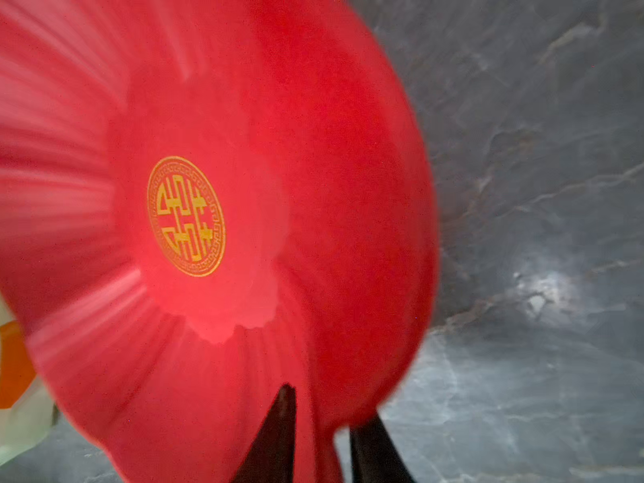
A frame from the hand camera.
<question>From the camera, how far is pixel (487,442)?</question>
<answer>115 mm</answer>
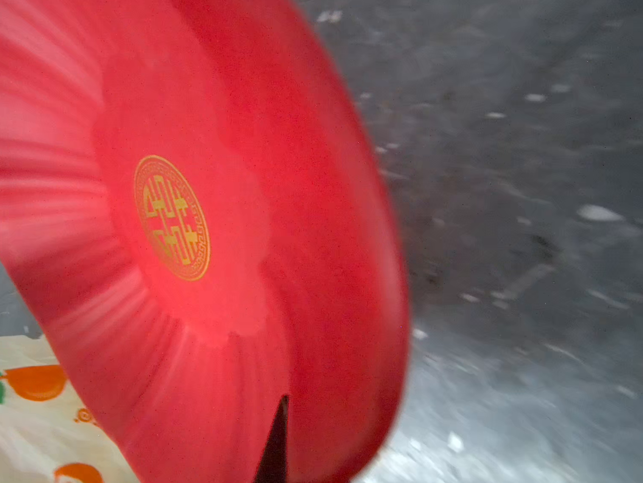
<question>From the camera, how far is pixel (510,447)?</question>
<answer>120 mm</answer>
